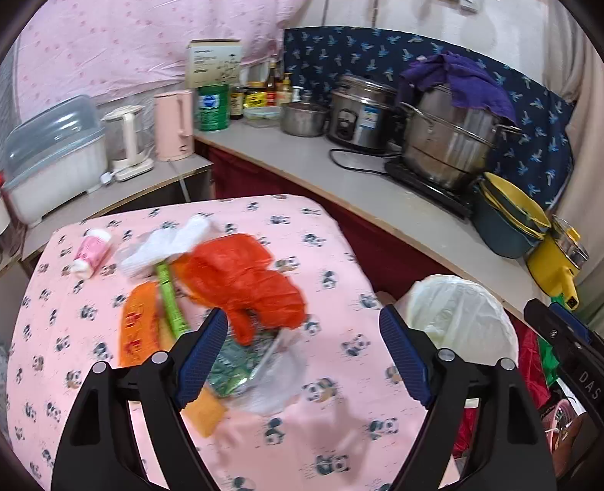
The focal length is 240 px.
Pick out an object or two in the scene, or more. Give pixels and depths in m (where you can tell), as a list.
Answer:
- pink panda-print table (339, 435): 0.191 m
- red plastic bag (244, 283): 0.222 m
- pink kettle (174, 125): 0.618 m
- pink tube (92, 252)
- orange wrapper (138, 324): 0.207 m
- green foil packet (232, 363): 0.202 m

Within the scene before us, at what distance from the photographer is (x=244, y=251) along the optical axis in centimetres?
26.8

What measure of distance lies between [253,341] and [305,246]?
0.213m

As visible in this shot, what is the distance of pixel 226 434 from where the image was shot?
0.179 m

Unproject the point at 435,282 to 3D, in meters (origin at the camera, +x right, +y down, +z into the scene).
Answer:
(0.239, 0.066, 0.371)

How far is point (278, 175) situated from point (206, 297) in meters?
0.432

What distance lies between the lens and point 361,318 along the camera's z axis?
307 millimetres

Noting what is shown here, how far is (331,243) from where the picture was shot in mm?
413

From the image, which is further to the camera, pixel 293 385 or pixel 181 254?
pixel 181 254

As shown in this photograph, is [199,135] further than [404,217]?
Yes

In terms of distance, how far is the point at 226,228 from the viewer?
42.2 cm

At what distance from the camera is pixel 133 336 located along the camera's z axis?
0.197 meters

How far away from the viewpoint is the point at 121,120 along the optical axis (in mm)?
479

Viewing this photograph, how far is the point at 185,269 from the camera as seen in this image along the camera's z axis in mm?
268

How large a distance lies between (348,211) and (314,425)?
1.396ft

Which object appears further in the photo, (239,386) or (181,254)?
(181,254)

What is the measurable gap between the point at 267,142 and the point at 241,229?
0.434 metres

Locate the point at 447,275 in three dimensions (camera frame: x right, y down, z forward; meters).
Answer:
(0.269, 0.057, 0.374)
